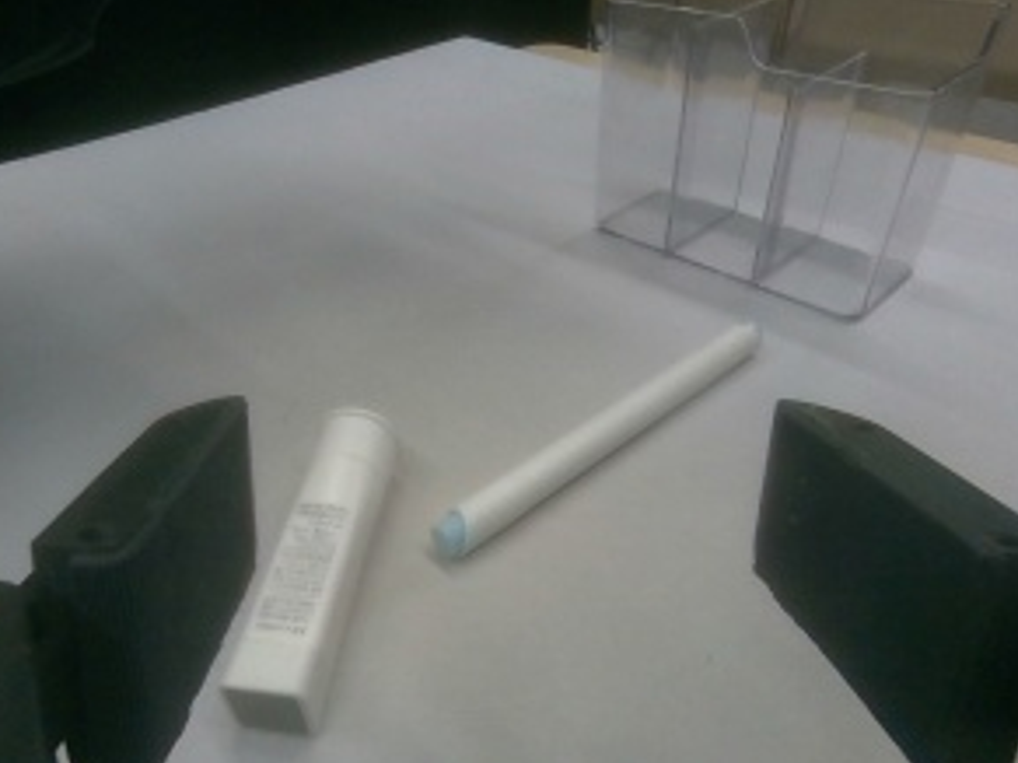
In a top-bottom mirrored copy of this photo, which side shows the white tube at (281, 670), right or left?
A) right B) left
Answer: B
Hooking the white tube and towing it rightward across the picture would take it which way, toward the centre or away from the centre?
A) away from the centre B) toward the centre
Answer: B
